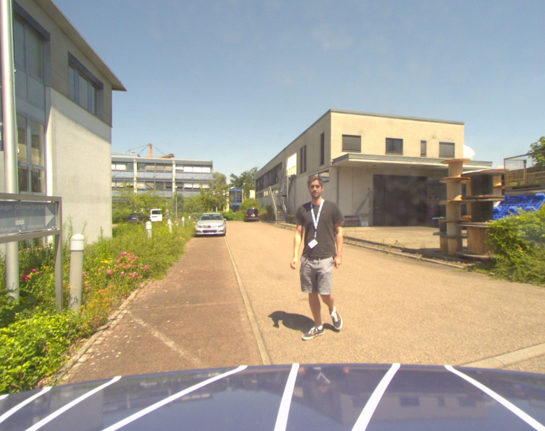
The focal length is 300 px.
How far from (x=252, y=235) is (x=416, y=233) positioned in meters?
10.4

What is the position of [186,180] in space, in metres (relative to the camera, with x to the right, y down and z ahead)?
(-14.52, -6.14, 52.68)

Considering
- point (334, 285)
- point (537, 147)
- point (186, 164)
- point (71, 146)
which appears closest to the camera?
point (334, 285)

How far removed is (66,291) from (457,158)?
28.3 metres

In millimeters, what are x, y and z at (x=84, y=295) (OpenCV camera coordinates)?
(-3071, 1323, 5186)

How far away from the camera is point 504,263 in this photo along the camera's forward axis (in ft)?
19.8

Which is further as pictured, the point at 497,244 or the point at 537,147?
the point at 537,147

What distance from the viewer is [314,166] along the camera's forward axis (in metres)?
26.6

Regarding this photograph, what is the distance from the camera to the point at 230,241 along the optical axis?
16070 mm

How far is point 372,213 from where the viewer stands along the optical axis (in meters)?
23.4

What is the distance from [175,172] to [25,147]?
4196cm

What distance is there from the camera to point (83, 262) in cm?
656

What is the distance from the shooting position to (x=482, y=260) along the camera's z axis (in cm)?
715

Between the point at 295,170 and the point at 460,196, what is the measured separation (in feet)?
98.9

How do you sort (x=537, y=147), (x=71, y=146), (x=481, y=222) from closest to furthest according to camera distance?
(x=481, y=222) < (x=71, y=146) < (x=537, y=147)

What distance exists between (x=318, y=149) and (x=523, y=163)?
18361 mm

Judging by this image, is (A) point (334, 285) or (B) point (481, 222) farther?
(B) point (481, 222)

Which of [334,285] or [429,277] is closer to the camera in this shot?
[334,285]

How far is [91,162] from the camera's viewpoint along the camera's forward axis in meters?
15.3

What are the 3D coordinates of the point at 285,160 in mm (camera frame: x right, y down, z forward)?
(1877, -7016, 38017)

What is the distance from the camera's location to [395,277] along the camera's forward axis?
6847 millimetres

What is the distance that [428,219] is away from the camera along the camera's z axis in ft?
79.7

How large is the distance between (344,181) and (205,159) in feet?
122
